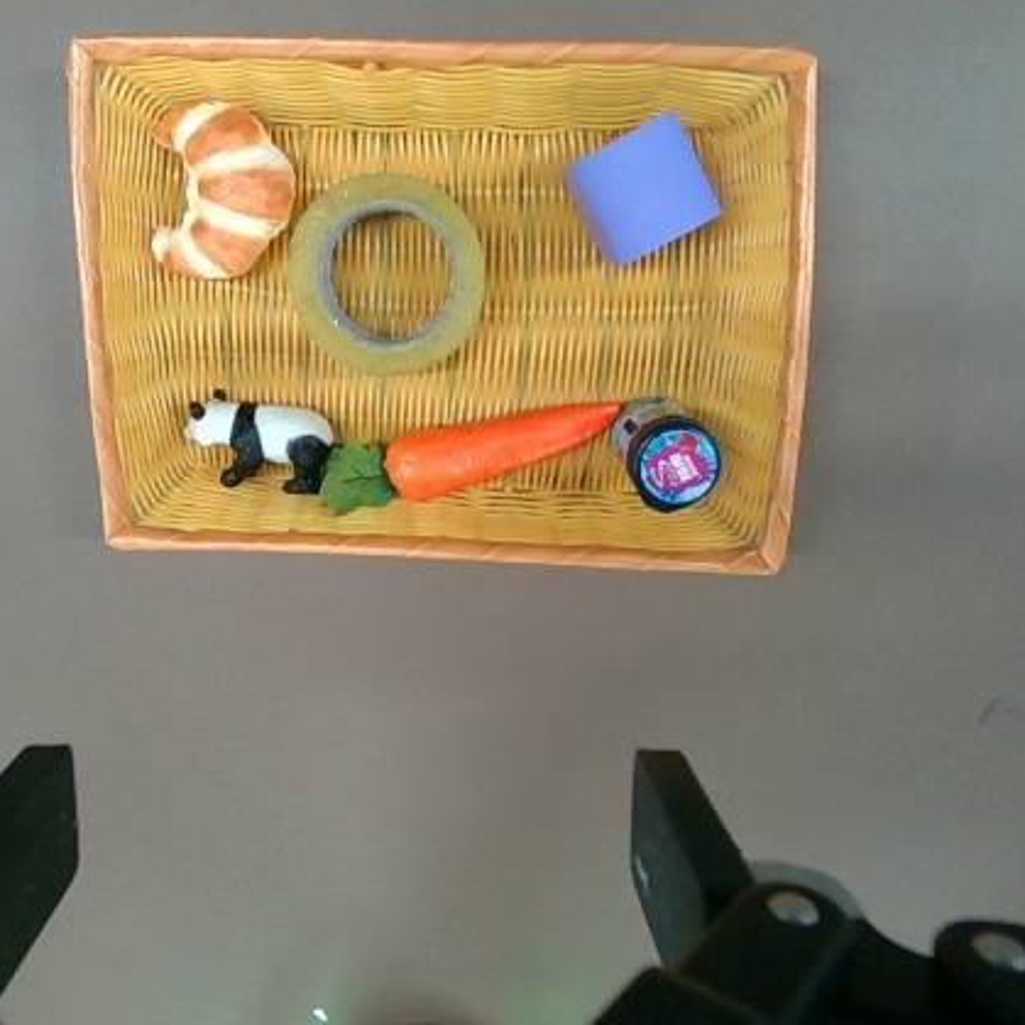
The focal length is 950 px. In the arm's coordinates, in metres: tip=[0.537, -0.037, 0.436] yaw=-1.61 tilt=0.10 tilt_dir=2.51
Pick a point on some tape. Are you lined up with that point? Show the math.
Tape: pixel (370, 194)
Going straight down, the gripper lands at: (433, 437)
Gap right in the image ≈ -0.033 m
Gap up in the image ≈ 0.141 m
Image right, in the arm's axes = (cos(yaw), sin(yaw)) = (cos(-1.61), sin(-1.61)) = (-0.039, -0.999)
Image up, in the arm's axes = (-sin(yaw), cos(yaw)) = (0.999, -0.039)
Move = gap right × image right + gap up × image up = -0.033 × (-0.039, -0.999) + 0.141 × (0.999, -0.039) = (0.142, 0.027) m
Target = tip + move = (0.537, -0.037) + (0.142, 0.027) = (0.679, -0.010) m
Distance to move = √(0.142² + 0.027²) = 0.145 m
Lined up (within 0.02 m)? 0.145 ≥ 0.02, so no
